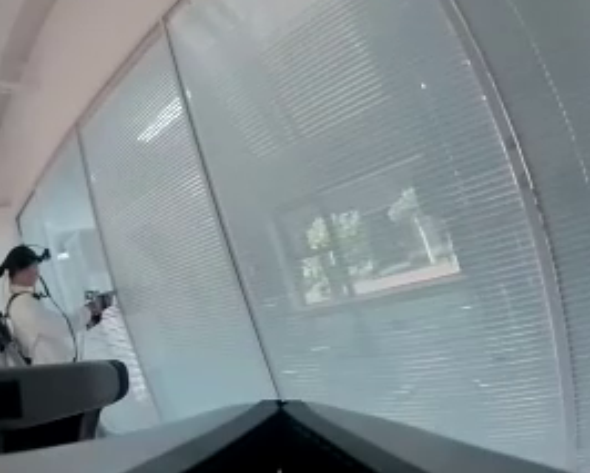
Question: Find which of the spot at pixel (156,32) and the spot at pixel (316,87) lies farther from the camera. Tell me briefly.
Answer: The spot at pixel (156,32), I'd say.

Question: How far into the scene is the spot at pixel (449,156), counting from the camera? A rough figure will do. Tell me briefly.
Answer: Roughly 93 centimetres from the viewpoint.

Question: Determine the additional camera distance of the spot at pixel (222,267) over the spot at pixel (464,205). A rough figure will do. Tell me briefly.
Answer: Estimated 51 centimetres.

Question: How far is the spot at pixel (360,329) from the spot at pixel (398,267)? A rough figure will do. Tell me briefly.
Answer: approx 27 centimetres

